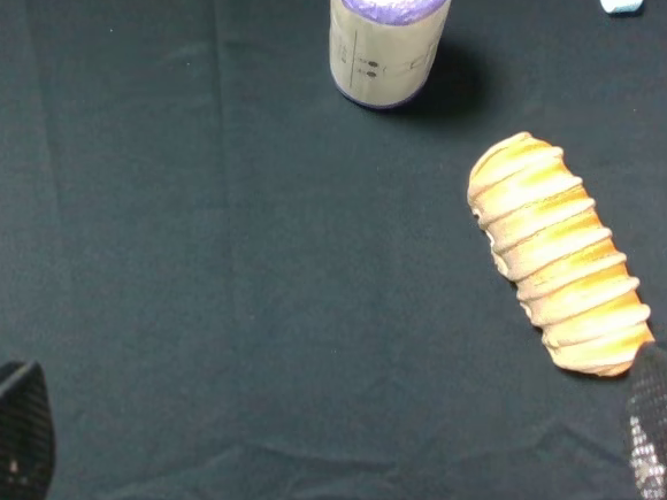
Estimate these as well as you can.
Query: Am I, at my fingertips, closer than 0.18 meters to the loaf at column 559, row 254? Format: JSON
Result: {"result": false}
